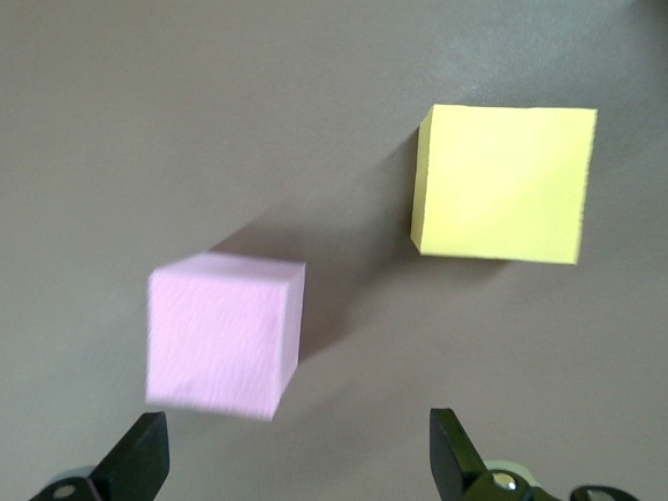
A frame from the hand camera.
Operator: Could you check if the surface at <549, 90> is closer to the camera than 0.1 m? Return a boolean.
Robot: False
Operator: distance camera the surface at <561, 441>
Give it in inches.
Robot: 9.9 in.
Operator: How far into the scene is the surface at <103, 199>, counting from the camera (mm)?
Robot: 259 mm.
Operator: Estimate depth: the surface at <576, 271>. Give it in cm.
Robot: 23.9 cm.
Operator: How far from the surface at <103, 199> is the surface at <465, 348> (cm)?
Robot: 22.6 cm.
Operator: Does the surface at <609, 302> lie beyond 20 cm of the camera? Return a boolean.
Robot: True
